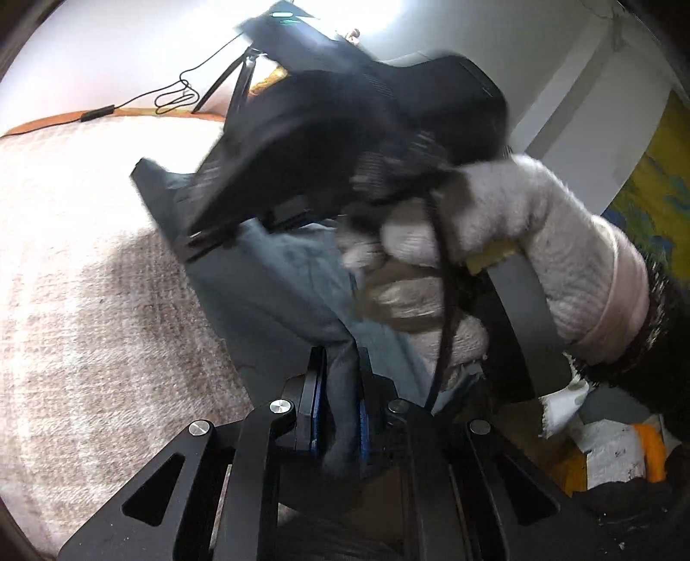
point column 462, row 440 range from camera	65 mm
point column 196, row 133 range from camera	319 mm
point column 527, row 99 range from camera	760 mm
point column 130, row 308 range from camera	129 mm
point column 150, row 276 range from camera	148 mm
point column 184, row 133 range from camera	300 mm
